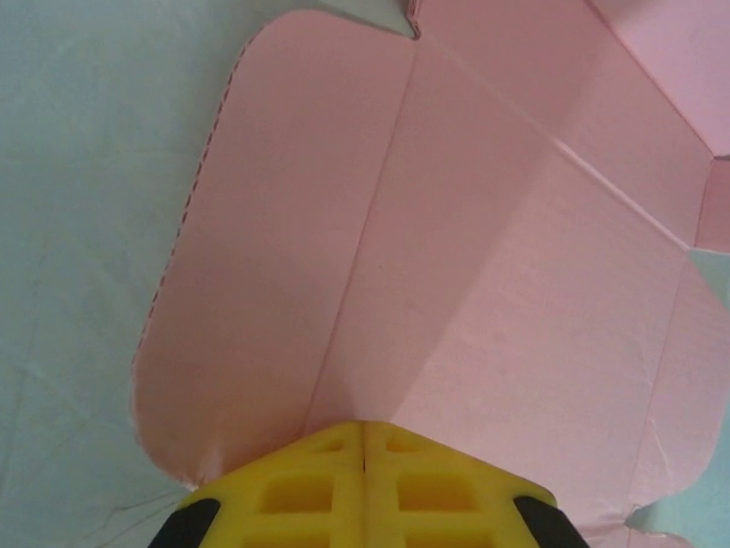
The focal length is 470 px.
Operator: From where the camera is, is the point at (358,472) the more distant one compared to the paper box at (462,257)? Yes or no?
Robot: no
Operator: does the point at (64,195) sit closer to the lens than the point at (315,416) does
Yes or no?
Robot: yes
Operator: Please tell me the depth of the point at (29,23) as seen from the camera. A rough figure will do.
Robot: 6 centimeters
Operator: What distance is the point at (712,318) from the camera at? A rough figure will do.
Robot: 19 centimeters
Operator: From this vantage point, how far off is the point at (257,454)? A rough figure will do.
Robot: 8 centimeters
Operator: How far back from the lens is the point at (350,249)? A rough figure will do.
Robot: 9 centimeters
